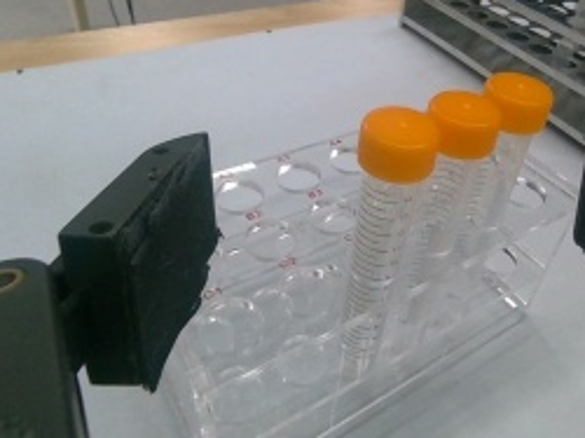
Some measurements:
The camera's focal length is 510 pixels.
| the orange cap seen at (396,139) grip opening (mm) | 20 |
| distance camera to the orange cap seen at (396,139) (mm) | 126 |
